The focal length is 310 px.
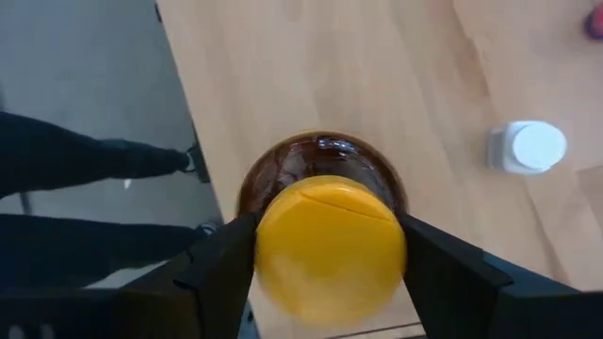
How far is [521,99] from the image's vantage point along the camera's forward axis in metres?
0.332

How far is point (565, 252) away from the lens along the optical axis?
325mm

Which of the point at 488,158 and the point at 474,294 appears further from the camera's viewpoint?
the point at 488,158

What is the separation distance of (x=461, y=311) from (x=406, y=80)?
7.57 inches

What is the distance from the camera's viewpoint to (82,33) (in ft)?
5.288

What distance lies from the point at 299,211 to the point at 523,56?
373 millimetres

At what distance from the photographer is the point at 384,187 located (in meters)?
0.114

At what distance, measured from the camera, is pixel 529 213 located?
1.091 feet

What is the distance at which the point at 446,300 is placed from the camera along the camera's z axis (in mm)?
75

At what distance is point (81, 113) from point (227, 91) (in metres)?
1.769

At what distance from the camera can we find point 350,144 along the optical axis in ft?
0.382

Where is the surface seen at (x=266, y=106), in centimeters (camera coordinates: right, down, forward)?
(-2.9, -5.7, 26.4)

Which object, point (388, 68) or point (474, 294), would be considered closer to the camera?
point (474, 294)

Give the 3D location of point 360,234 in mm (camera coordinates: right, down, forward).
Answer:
(17, 18, 85)

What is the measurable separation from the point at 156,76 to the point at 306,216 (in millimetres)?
1630

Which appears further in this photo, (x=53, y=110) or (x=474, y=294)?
(x=53, y=110)

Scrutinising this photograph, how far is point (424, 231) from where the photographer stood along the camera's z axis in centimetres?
8.8
